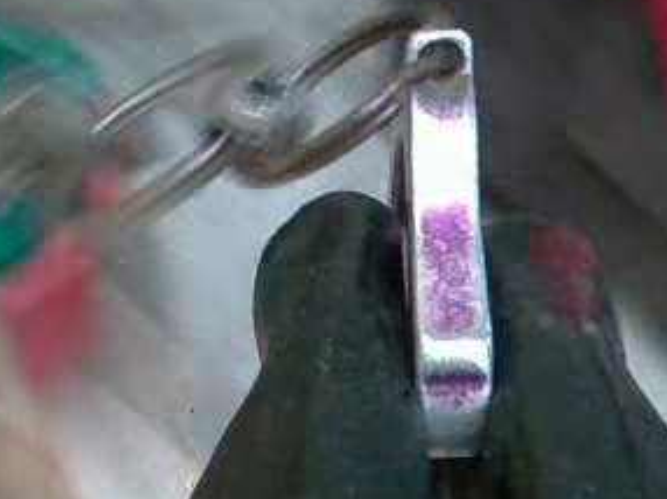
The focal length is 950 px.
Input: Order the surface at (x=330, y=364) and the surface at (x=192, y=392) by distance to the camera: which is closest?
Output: surface at (x=330, y=364)
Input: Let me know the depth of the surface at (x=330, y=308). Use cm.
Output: 8
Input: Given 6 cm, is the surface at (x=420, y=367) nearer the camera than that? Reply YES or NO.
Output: NO
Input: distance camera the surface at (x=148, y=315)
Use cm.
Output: 95
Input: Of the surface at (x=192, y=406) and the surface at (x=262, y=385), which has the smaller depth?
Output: surface at (x=262, y=385)
